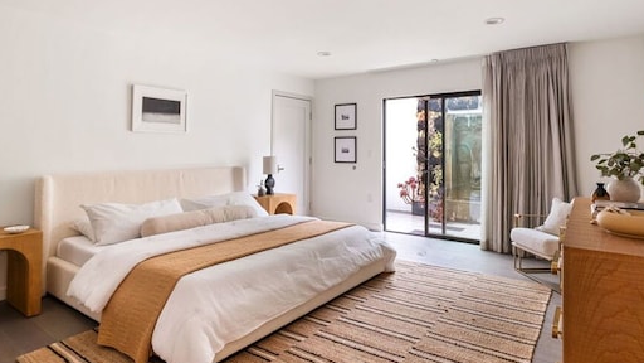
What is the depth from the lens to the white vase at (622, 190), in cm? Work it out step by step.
Edge pixels: (607, 190), (641, 190)
Actual span across the view ≈ 20.1 cm
Span in pixels = 641 - 607 = 34 px
Focal length ≈ 370 px
Distance = focal length × actual span / span in pixels = 370 × 20.1 / 34 = 218.7 cm
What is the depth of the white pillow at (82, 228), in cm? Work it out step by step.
Edge pixels: (82, 217), (92, 242)
Actual span across the view ≈ 25.2 cm
Span in pixels = √((92 - 82)² + (242 - 217)²) = 27 px
Distance = focal length × actual span / span in pixels = 370 × 25.2 / 27 = 345.3 cm
